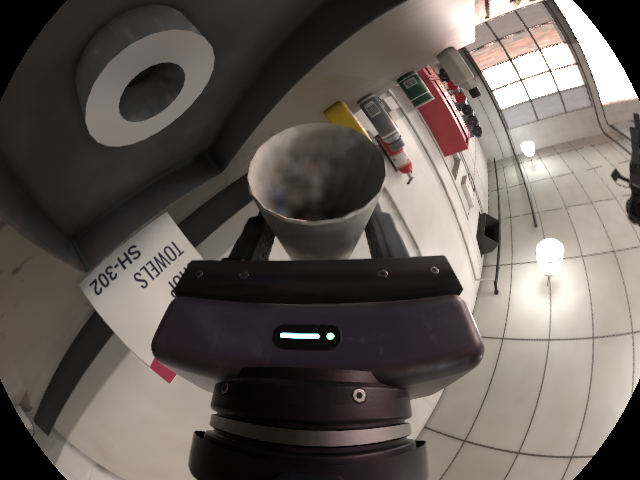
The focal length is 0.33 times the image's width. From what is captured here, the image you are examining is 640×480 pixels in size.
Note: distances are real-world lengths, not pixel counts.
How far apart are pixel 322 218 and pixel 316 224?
114 mm

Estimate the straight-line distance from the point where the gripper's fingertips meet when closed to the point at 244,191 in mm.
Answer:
445

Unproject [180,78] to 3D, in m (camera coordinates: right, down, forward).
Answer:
(-0.065, -0.076, 0.062)

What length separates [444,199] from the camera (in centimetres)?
182.8

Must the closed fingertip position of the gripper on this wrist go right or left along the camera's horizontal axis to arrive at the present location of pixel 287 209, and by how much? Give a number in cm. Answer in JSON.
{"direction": "left", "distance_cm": 2.5}

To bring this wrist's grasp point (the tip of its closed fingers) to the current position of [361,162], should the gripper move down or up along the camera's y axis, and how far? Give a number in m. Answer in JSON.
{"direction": "up", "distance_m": 0.024}

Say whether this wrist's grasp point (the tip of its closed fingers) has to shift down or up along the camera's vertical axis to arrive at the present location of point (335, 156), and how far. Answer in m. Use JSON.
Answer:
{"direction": "up", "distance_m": 0.033}

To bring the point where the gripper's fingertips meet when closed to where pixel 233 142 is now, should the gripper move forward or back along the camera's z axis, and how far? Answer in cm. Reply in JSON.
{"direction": "forward", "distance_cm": 3.6}

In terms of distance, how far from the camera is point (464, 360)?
4.2cm

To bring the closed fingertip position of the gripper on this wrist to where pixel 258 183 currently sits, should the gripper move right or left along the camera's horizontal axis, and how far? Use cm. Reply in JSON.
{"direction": "left", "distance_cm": 3.5}

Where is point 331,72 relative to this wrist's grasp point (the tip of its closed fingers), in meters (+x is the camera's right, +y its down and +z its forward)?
(0.016, -0.216, 0.075)

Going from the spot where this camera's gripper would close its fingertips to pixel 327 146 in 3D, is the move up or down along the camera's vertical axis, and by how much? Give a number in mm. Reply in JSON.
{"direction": "up", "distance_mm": 39}

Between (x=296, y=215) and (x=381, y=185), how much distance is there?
0.097 m

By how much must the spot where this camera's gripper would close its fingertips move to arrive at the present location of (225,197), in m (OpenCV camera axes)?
(-0.250, -0.086, 0.348)

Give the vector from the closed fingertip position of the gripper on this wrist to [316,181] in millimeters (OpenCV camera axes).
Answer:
(-3, -20, -1)

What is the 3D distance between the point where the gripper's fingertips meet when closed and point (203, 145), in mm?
161

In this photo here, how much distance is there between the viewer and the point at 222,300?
0.220 ft

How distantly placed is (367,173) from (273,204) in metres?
0.065

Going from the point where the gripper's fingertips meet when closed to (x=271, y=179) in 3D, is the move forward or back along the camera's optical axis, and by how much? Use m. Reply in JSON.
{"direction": "back", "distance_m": 0.032}

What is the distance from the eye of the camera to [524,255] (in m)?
2.070
